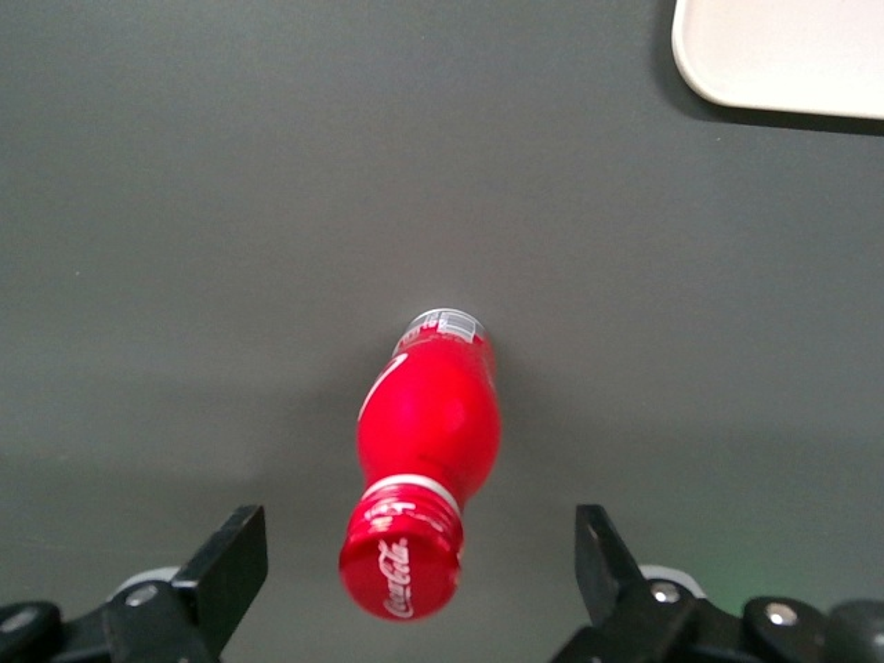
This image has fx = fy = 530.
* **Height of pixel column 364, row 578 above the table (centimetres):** 18.1
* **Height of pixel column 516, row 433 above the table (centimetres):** 0.0
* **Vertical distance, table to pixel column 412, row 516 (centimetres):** 17.7
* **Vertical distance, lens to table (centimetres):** 28.4
